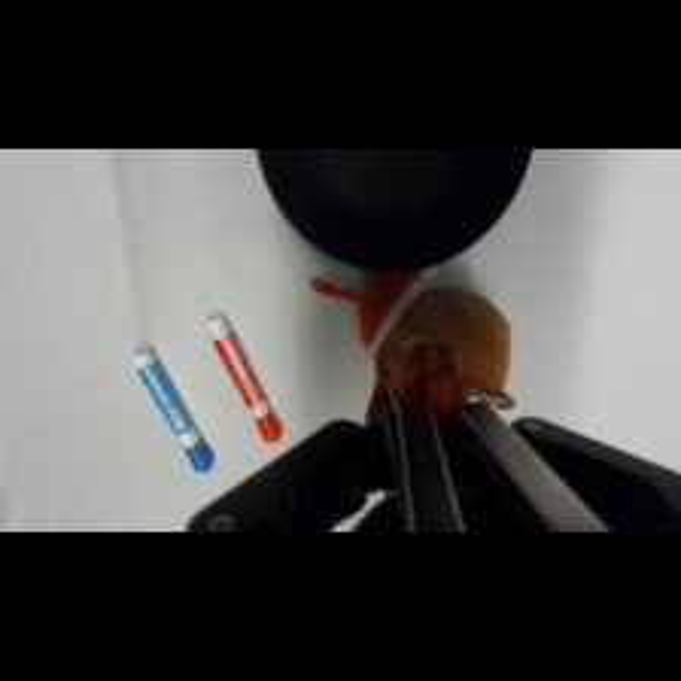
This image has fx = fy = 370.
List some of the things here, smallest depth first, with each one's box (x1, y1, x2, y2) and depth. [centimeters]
1. black bowl: [258, 149, 532, 274], 29.7 cm
2. red marker: [207, 316, 283, 444], 31.0 cm
3. blue marker: [134, 350, 213, 474], 31.8 cm

